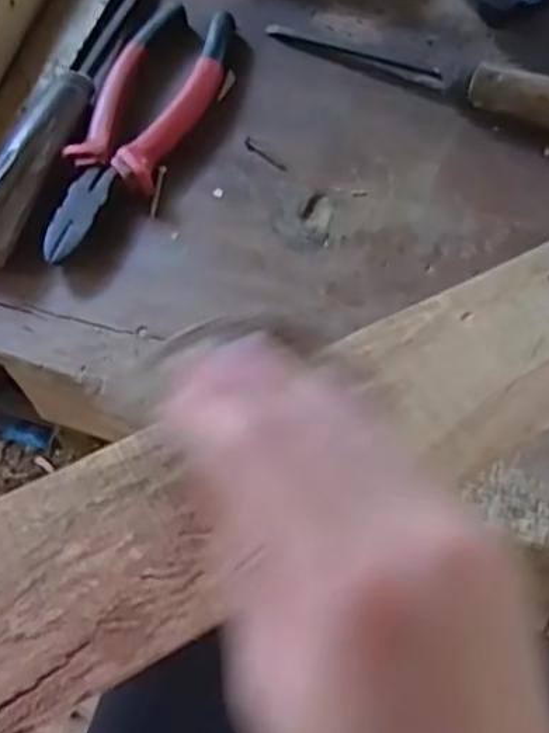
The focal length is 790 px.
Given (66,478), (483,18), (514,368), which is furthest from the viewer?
(483,18)

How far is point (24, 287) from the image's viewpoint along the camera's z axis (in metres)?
0.423

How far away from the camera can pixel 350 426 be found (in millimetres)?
252

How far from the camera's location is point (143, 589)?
22.7cm

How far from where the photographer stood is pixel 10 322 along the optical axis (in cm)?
41.4

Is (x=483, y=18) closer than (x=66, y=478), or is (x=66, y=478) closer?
(x=66, y=478)

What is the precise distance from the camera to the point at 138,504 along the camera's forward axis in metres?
0.239

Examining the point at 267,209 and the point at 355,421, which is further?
the point at 267,209

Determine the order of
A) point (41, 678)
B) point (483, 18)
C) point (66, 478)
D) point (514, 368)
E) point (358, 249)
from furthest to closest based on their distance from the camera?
point (483, 18) > point (358, 249) > point (514, 368) > point (66, 478) > point (41, 678)

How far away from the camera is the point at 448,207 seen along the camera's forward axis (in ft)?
1.394

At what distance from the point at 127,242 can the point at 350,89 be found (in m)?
0.160

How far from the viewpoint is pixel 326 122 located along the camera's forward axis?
453mm

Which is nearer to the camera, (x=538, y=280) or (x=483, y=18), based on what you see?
(x=538, y=280)

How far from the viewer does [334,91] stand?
1.511ft

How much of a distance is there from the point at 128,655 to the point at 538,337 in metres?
0.179

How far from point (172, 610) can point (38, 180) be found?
0.920ft

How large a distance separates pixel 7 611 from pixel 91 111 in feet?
1.041

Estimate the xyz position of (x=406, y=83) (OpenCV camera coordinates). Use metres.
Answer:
(0.077, -0.165, 0.461)

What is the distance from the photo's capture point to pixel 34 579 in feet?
0.734

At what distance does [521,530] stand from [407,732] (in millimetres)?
192

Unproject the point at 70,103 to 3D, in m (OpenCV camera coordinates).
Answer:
(-0.116, -0.150, 0.447)

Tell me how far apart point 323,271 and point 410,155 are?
0.288ft

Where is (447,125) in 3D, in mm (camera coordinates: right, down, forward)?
(97, -136, 446)
